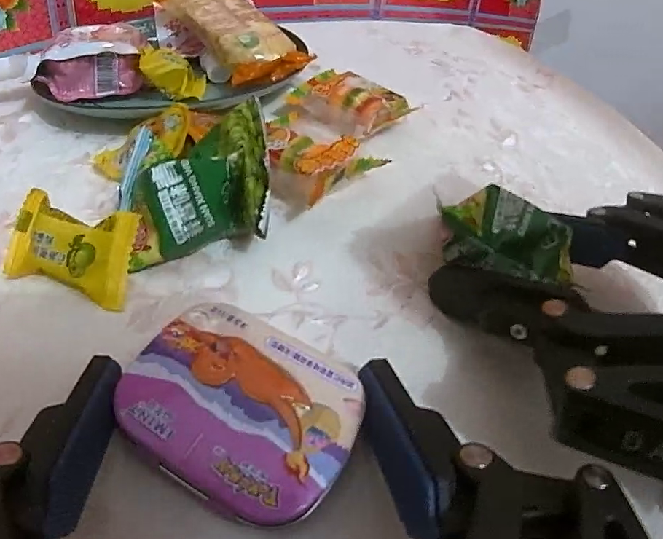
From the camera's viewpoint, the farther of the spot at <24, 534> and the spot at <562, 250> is the spot at <562, 250>.
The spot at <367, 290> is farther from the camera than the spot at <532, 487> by 3.1 in.
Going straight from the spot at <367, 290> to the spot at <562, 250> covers 2.8 in.
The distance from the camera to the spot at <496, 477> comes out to 2.9 in.
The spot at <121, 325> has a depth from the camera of 5.0 in.
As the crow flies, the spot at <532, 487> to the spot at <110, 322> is 4.9 in.
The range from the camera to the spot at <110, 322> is 5.0 in.
